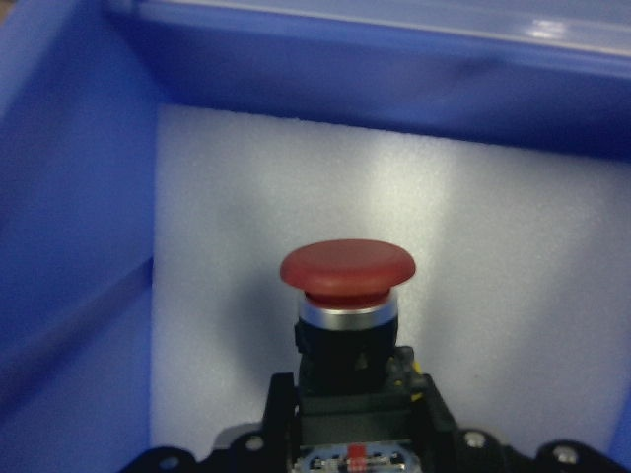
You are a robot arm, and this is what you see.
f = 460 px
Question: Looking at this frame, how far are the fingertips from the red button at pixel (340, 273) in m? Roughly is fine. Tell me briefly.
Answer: The fingertips are 0.06m from the red button at pixel (340, 273).

